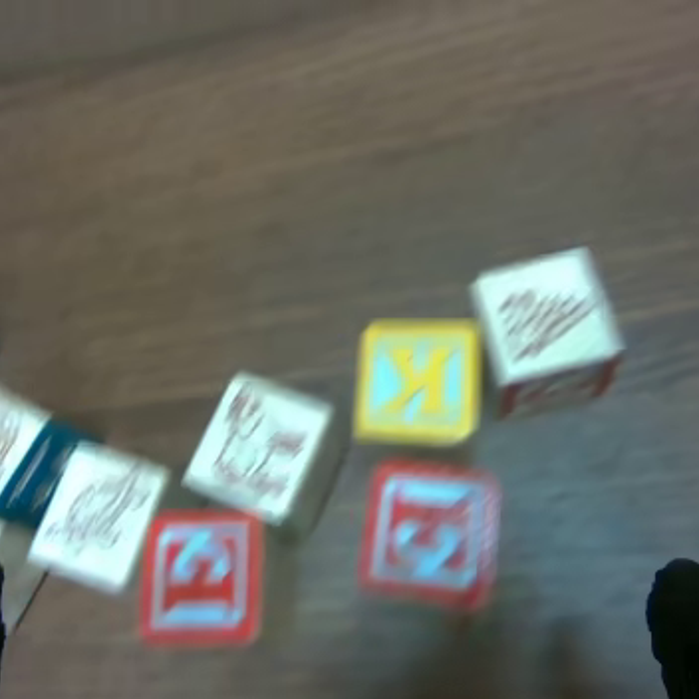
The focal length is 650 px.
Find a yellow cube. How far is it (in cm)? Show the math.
Location: (418, 382)
Opposite edges: (417, 320), (417, 443)
Size in the image = 443 - 320 = 123 px
True size: about 3.2 cm
Distance = focal length * true size / size in the image = 650 * 3.2 / 123 = 16.9 cm
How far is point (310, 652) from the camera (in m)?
0.17
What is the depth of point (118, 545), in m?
0.16
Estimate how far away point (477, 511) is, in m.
0.15
